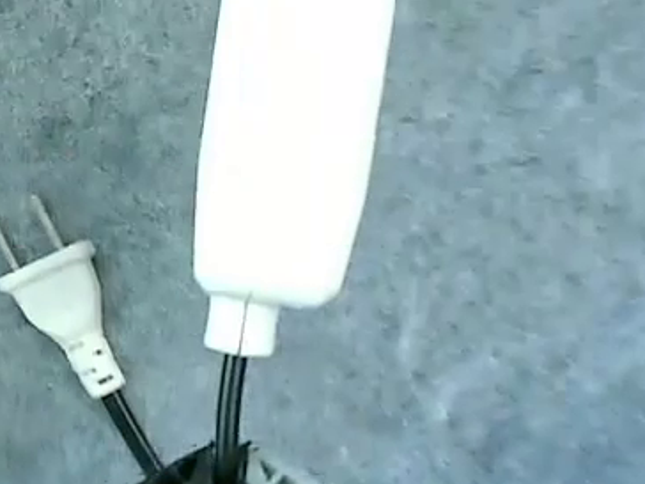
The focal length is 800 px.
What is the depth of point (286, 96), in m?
0.119
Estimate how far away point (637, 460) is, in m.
0.186
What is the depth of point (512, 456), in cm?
19.2
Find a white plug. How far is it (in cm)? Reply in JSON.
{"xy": [57, 291], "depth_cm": 19.7}
